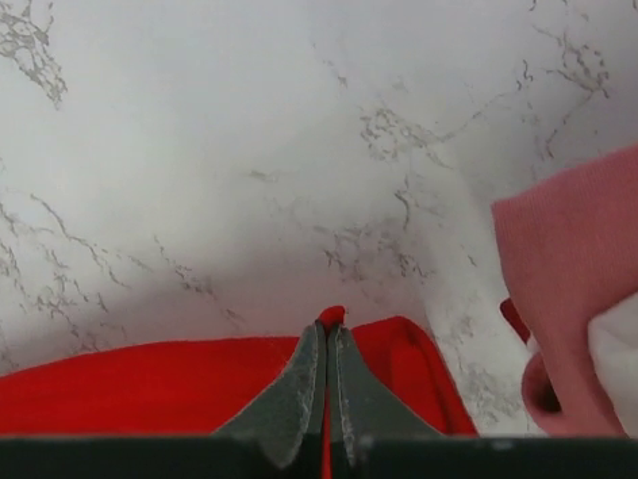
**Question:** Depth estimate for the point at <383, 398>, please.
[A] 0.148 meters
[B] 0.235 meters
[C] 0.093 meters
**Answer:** C

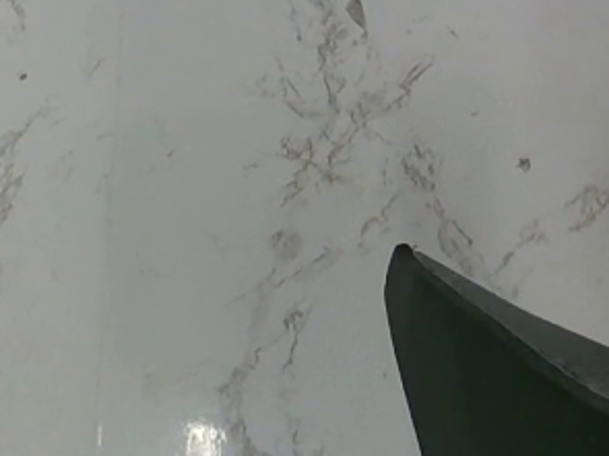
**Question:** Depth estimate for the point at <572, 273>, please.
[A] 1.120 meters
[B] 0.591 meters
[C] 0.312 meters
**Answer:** C

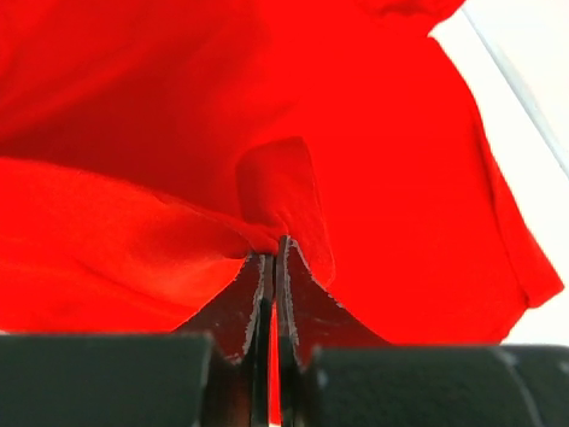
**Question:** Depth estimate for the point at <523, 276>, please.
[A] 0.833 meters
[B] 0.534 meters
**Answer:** B

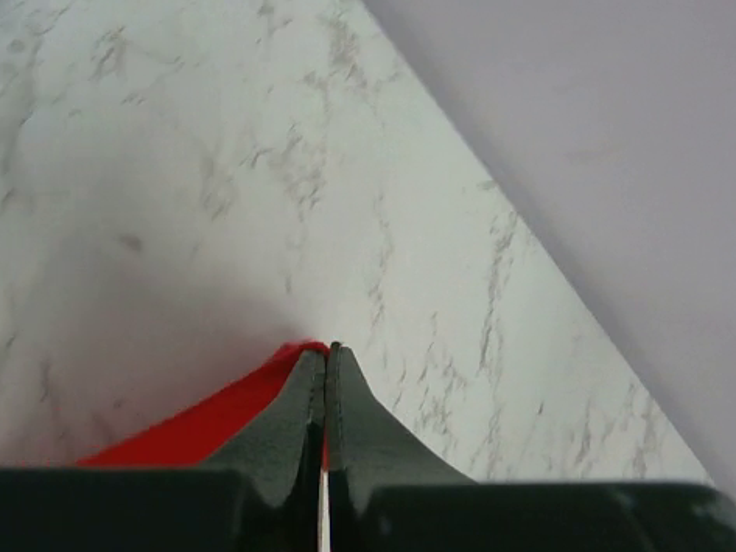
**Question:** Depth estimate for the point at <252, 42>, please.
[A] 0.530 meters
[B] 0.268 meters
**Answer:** B

